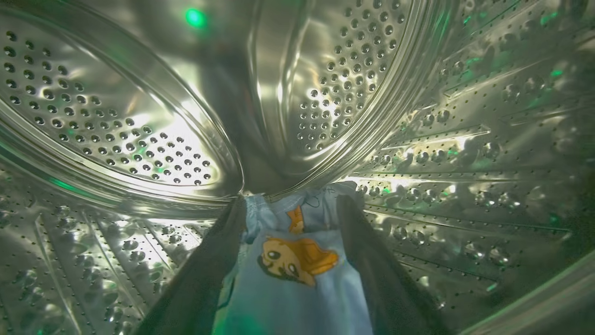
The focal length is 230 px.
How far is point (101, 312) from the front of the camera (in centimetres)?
17.9

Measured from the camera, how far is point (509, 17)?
0.195m

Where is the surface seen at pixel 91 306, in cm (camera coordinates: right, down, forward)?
(-16.9, 11.9, 17.9)

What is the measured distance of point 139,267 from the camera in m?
0.216

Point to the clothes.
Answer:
(298, 279)

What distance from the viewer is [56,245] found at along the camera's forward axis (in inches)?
7.62

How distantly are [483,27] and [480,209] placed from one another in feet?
0.588

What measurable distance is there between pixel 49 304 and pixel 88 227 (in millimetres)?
72

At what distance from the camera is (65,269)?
0.187 meters

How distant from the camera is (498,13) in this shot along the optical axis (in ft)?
0.663

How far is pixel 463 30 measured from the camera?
22.5 centimetres

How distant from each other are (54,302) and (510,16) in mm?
460

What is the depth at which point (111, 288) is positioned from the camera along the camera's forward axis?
0.196 meters

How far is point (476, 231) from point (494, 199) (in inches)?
1.33

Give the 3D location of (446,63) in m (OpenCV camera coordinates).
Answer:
(0.168, -0.110, 0.244)
